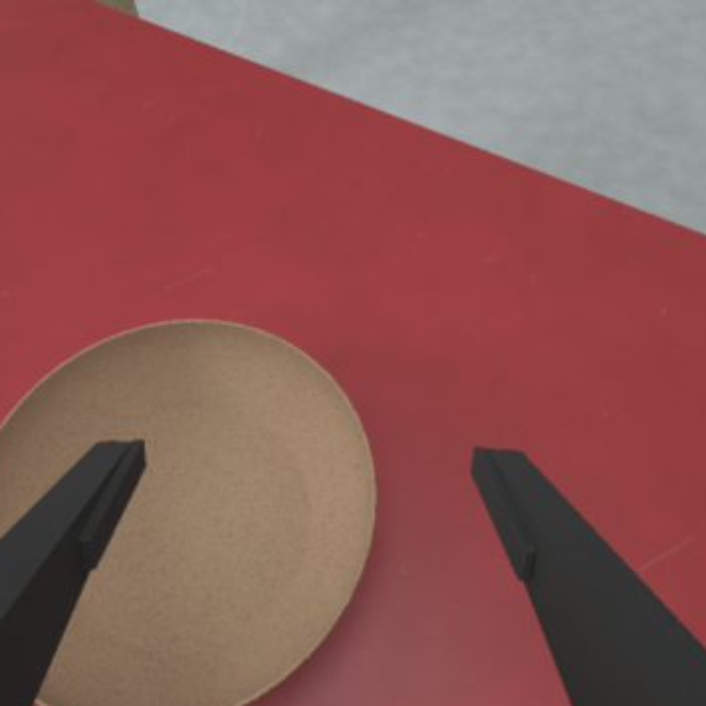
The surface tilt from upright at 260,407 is 55 degrees.
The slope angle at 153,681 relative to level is 39 degrees.
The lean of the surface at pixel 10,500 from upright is 35 degrees.
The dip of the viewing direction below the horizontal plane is 58 degrees.
